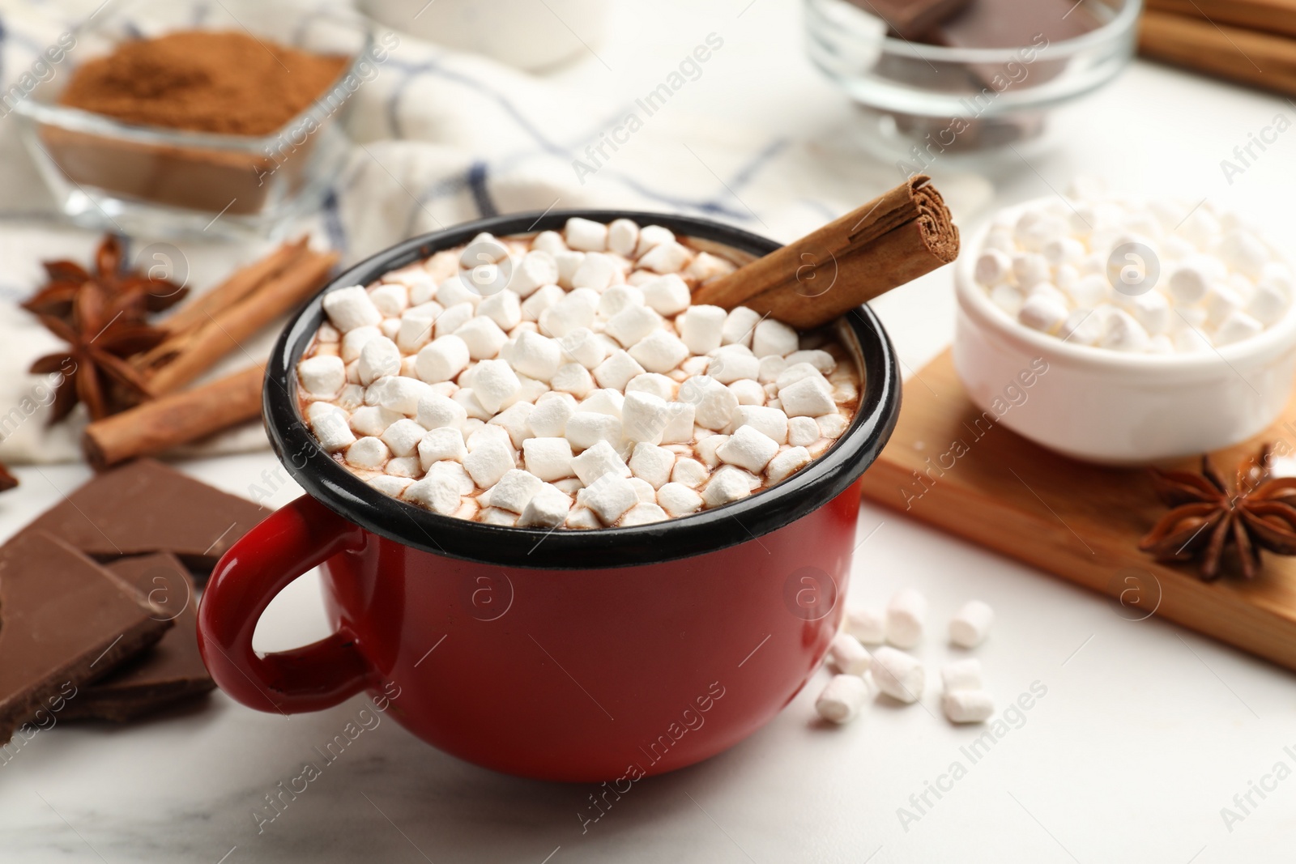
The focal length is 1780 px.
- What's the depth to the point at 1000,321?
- 327 mm
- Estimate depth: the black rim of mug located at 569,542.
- 244 mm
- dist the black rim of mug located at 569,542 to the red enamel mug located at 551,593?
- 11 mm
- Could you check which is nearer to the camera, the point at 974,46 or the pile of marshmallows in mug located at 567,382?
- The pile of marshmallows in mug located at 567,382
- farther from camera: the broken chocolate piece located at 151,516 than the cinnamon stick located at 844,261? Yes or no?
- Yes
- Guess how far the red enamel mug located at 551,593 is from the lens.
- 252 mm
